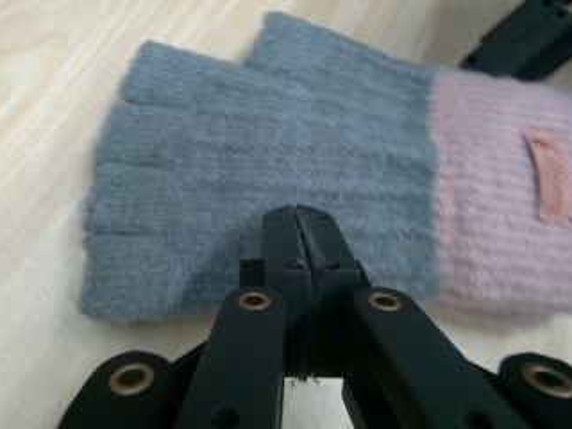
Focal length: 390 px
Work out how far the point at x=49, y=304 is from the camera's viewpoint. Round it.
The distance between the lens and the point at x=49, y=304 is 11 cm.

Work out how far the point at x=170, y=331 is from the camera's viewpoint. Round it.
The distance between the lens and the point at x=170, y=331 is 12 cm.

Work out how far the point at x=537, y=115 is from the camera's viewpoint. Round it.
The distance between the lens and the point at x=537, y=115 is 13 cm.

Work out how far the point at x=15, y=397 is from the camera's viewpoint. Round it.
The distance between the lens and the point at x=15, y=397 is 10 cm.

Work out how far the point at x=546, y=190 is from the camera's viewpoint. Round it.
The distance between the lens and the point at x=546, y=190 is 12 cm.

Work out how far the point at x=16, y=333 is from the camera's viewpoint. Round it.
The distance between the lens and the point at x=16, y=333 is 11 cm.

